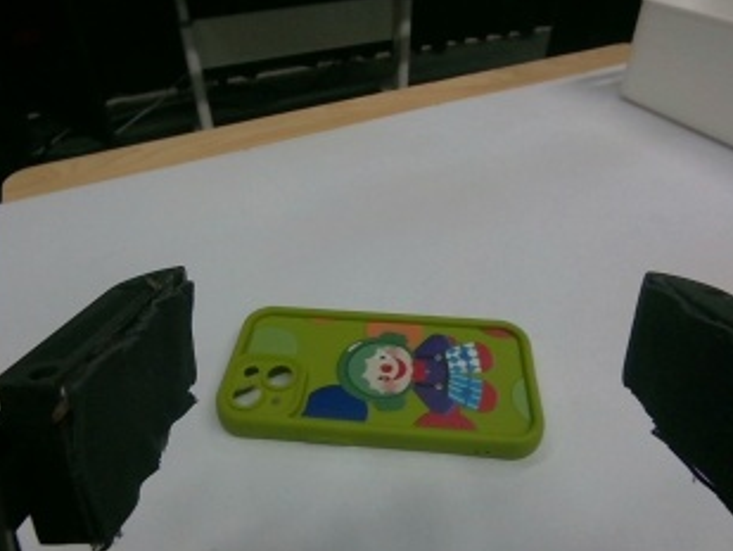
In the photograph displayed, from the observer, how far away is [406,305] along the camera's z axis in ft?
0.98

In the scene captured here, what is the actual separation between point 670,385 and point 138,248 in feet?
1.05

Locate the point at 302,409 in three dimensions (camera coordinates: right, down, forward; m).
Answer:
(-0.029, 0.061, 0.233)

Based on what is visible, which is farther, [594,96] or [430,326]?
[594,96]

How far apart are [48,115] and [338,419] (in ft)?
6.05

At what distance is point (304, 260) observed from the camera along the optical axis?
0.33 meters

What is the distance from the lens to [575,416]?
244mm

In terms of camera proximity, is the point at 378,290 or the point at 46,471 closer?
the point at 46,471

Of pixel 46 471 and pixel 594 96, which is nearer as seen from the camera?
pixel 46 471

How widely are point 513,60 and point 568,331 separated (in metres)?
2.40

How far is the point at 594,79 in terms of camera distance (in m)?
0.56

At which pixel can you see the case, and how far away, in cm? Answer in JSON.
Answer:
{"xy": [383, 381], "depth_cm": 24.5}

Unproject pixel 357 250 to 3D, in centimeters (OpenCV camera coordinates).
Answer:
(-0.6, -1.6, 33.5)

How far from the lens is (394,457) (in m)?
0.23

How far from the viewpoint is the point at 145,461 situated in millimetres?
79

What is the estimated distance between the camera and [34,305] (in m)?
0.29

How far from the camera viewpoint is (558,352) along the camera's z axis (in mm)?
274

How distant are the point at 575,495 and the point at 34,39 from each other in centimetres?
180.6
